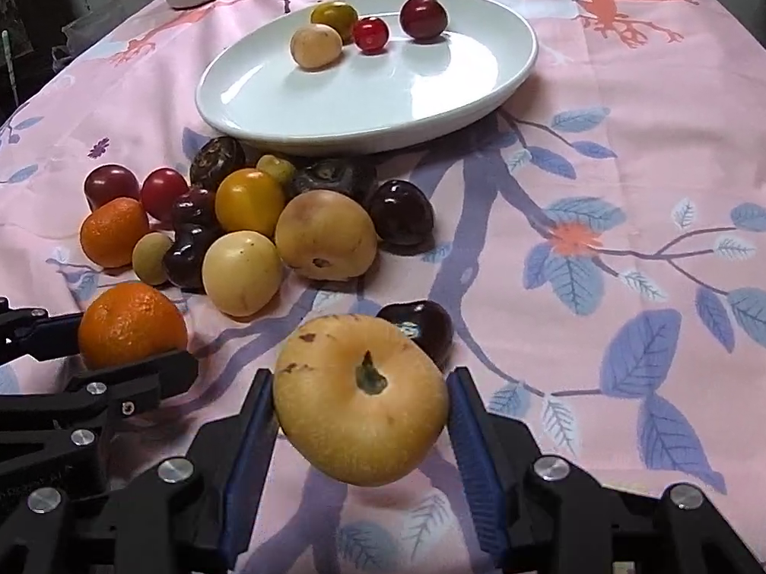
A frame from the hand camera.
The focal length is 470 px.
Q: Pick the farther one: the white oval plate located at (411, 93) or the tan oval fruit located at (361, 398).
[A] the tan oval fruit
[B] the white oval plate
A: [B] the white oval plate
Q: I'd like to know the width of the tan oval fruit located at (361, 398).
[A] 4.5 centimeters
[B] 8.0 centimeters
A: [A] 4.5 centimeters
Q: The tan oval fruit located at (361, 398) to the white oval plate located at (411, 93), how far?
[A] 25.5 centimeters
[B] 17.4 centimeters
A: [A] 25.5 centimeters
